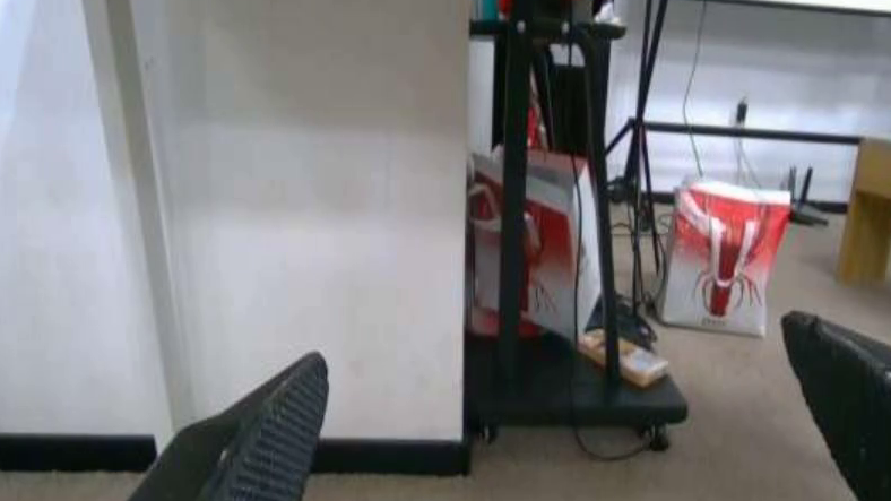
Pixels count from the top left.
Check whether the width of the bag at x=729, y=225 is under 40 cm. Yes.
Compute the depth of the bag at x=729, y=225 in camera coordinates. 1452 mm.
